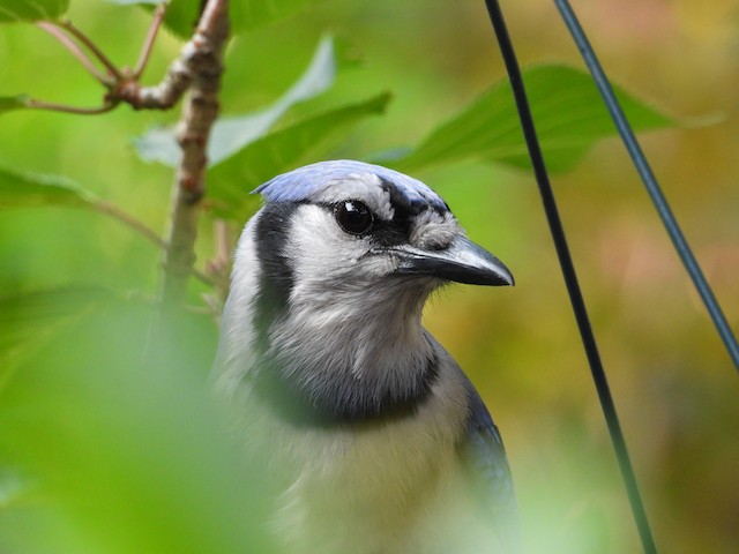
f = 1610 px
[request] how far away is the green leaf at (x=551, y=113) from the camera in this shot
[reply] 39.9 centimetres
